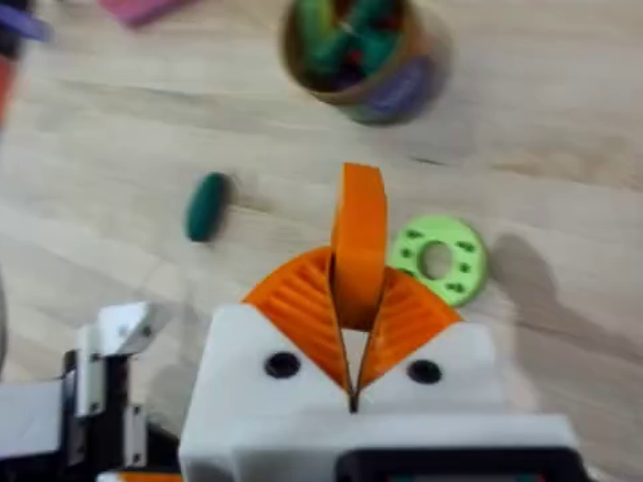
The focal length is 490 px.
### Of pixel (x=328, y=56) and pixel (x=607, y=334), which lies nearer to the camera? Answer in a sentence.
In the depth comparison of pixel (x=328, y=56) and pixel (x=607, y=334), the closer one is pixel (x=607, y=334).

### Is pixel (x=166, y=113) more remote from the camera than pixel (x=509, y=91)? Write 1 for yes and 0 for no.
1

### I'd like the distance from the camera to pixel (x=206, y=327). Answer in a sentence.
The distance from the camera to pixel (x=206, y=327) comes out to 60.2 centimetres.

